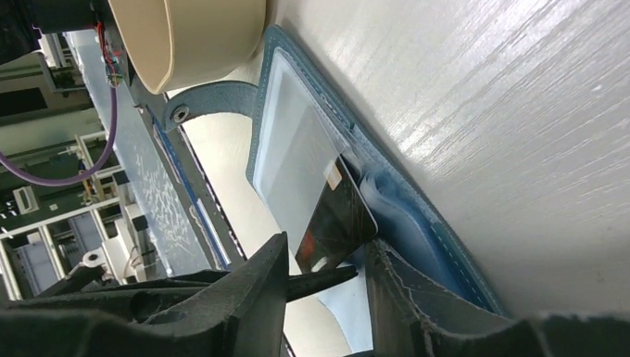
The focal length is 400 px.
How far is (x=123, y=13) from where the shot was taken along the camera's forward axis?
0.22m

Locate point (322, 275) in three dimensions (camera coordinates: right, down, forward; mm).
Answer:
(3, 37, 152)

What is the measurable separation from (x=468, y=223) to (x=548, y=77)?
46 mm

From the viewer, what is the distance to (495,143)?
0.323ft

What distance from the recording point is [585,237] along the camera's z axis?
8.6 cm

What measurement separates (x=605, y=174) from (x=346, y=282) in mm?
106

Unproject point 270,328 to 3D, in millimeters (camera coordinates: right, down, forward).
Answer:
(-12, 40, 104)

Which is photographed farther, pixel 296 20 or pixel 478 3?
pixel 296 20

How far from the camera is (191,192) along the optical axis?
0.39m

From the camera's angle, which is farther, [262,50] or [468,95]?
[262,50]

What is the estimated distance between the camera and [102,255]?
3.332 ft

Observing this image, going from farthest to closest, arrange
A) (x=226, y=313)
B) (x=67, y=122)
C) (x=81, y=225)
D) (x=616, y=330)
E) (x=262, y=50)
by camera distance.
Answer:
(x=67, y=122), (x=81, y=225), (x=262, y=50), (x=226, y=313), (x=616, y=330)

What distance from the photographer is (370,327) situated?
157 mm

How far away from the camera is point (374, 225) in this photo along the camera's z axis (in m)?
0.14

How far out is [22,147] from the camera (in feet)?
14.99

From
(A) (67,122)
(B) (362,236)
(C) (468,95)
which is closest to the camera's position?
(C) (468,95)

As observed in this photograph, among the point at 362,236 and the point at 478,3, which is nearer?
the point at 478,3

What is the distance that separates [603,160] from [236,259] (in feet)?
0.99

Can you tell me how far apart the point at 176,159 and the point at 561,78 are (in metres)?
0.37

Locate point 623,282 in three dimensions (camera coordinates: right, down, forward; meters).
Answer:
(0.066, 0.022, 0.082)

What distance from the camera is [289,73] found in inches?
6.13

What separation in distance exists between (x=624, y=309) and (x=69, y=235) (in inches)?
165.02

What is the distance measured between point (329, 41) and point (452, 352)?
4.66 inches
